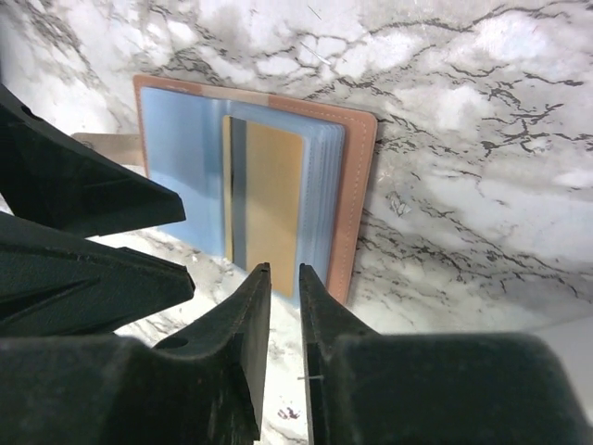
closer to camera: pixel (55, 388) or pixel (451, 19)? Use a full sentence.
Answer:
Looking at pixel (55, 388) and pixel (451, 19), what sits nearer the lens is pixel (55, 388).
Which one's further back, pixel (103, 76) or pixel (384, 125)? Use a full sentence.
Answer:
Of pixel (103, 76) and pixel (384, 125), the one farther from the camera is pixel (103, 76).
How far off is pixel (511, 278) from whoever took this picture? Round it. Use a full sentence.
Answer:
Seen from the camera, pixel (511, 278) lies at a depth of 6 inches.
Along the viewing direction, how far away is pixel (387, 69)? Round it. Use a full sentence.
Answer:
Pixel (387, 69) lies at roughly 6 inches from the camera.
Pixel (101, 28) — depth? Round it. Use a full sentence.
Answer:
The camera sees pixel (101, 28) at a depth of 9 inches.
